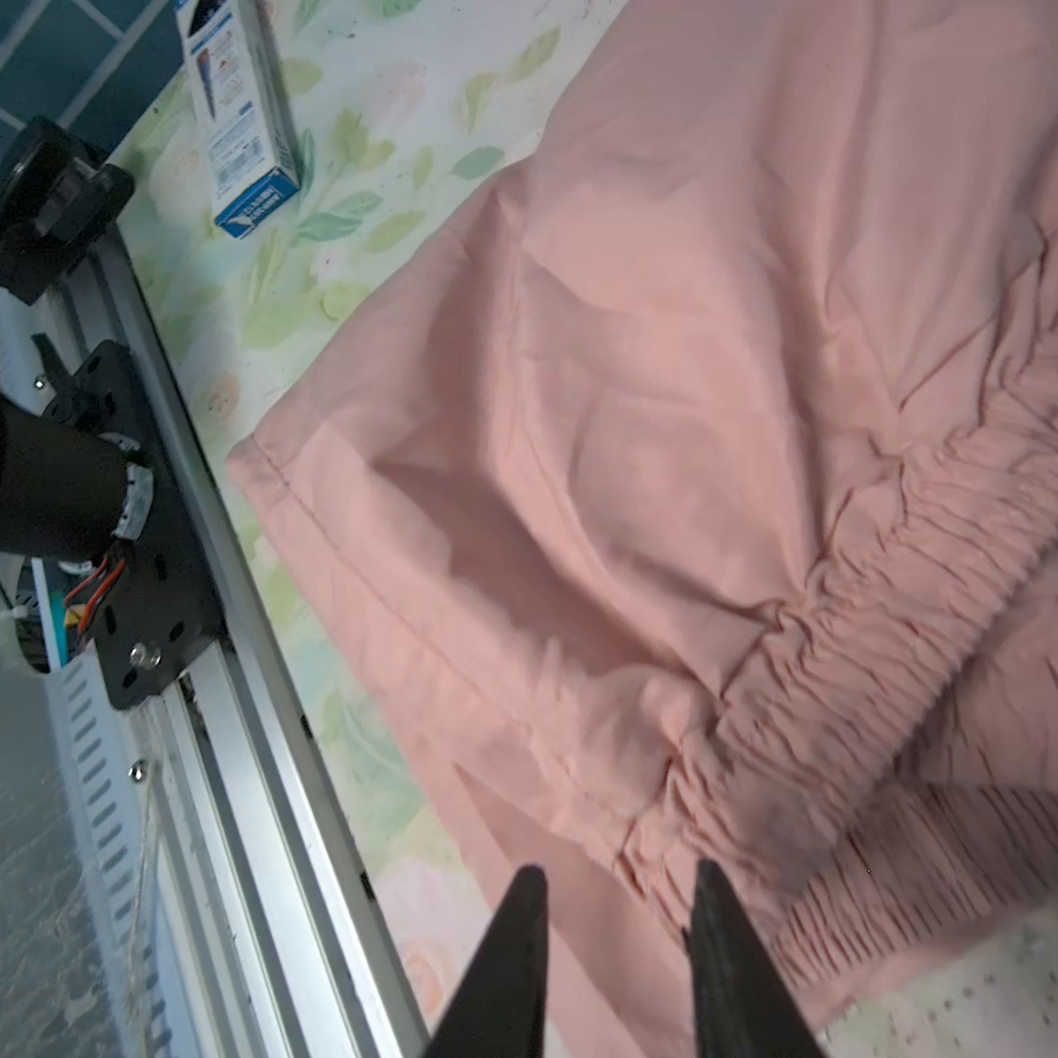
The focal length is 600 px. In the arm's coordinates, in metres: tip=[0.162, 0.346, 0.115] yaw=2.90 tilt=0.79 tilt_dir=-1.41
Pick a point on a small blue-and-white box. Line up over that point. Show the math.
Small blue-and-white box: pixel (243, 120)
Going straight down, the gripper lands at: (681, 831)
Offset right in the picture ≈ -0.240 m
Offset up in the picture ≈ 0.319 m
Picture right, in the arm's axes = (cos(yaw), sin(yaw)) = (cos(2.90), sin(2.90)) = (-0.971, 0.239)
Picture up, in the arm's axes = (-sin(yaw), cos(yaw)) = (-0.239, -0.971)
Move = offset right × picture right + offset up × picture up = -0.240 × (-0.971, 0.239) + 0.319 × (-0.239, -0.971) = (0.157, -0.367) m
New position = tip + move = (0.162, 0.346) + (0.157, -0.367) = (0.319, -0.021) m
Distance to move = √(0.157² + (-0.367)²) = 0.399 m
Lined up before the move (within 0.02 m)? 0.399 ≥ 0.02, so no
